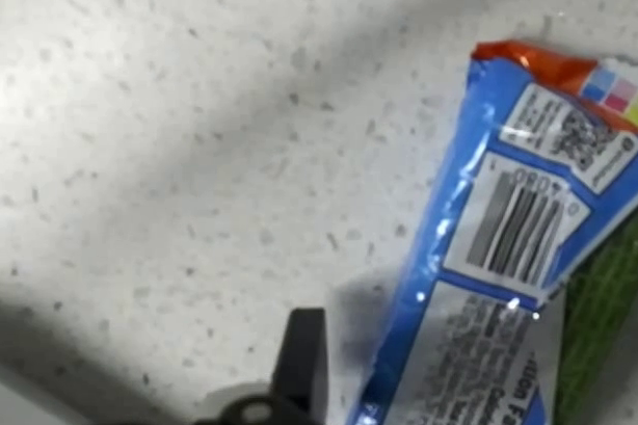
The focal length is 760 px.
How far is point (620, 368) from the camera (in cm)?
16.6
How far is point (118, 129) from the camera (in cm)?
15.9
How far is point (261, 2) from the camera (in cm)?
15.0
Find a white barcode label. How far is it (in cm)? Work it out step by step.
Position in the image: (527, 211)
Endpoints: (499, 285), (540, 170)
Span in the image = √((540 - 499)² + (285 - 170)²) = 122 px
Actual span ≈ 2.3 cm
Distance = focal length · actual span / span in the image = 760 · 2.3 / 122 = 14.3 cm
